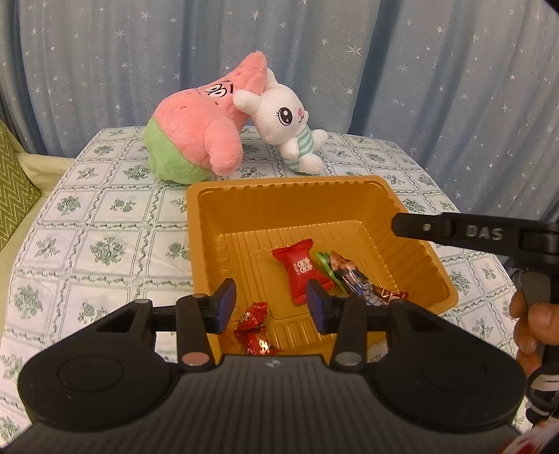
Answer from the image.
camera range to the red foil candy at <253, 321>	23.6 cm
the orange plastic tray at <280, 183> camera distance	31.2 cm
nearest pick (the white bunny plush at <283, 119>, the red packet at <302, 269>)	the red packet
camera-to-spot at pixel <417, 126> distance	68.2 cm
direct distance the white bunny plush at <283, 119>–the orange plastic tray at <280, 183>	13.0 cm
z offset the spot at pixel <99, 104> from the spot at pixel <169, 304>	40.7 cm
